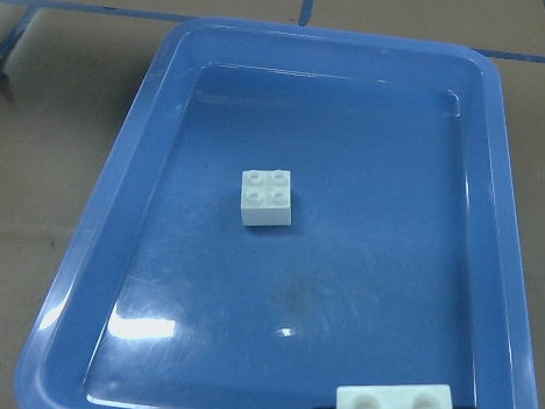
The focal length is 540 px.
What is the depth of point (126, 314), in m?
0.321
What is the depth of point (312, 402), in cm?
30.0
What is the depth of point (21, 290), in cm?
32.5
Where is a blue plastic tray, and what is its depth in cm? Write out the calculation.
Location: (192, 332)
Edges: (81, 222), (521, 267)
Apparent size = sqrt((521 - 81)^2 + (267 - 222)^2) = 442 px
Actual size: about 26.5 cm
Depth = focal length * actual size / apparent size = 540 * 26.5 / 442 = 32.4 cm
